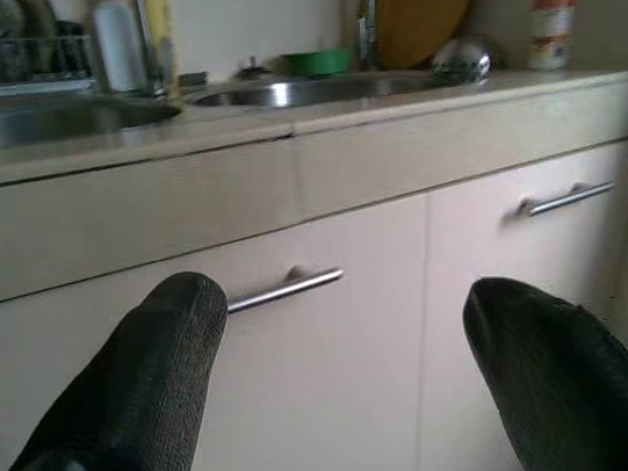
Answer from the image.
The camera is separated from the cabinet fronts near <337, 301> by 43.3 cm.
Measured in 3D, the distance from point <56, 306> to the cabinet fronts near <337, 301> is 22.8 cm.
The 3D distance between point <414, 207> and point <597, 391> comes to 39.1 cm.
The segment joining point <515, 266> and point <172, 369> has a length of 55.8 cm.
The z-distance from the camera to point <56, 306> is 30.5 cm.
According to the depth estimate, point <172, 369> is 6.9 cm from the camera.
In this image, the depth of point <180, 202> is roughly 32.2 cm.
